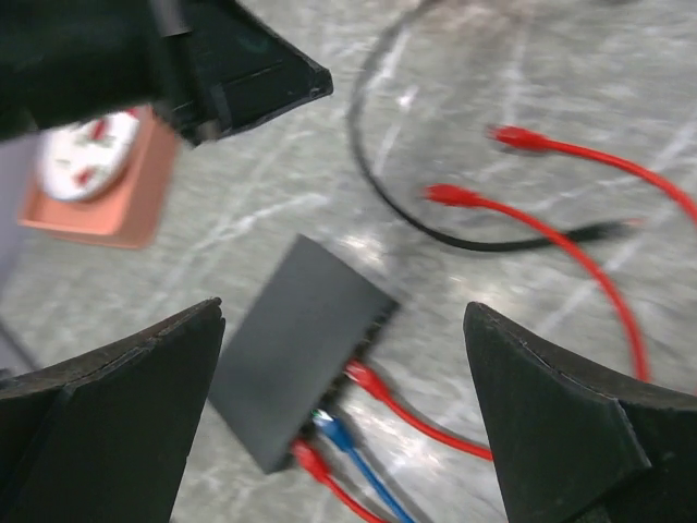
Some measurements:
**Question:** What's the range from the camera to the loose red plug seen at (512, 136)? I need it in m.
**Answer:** about 0.311 metres

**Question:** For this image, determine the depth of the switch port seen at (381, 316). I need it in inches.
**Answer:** about 12.3 inches

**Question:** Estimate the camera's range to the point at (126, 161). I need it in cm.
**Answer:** about 49.4 centimetres

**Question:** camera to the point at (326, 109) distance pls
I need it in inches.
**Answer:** about 16.2 inches

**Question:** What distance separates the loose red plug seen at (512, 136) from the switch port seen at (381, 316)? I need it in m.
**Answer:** about 0.162 metres

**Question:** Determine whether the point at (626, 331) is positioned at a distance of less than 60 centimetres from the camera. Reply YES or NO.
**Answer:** YES

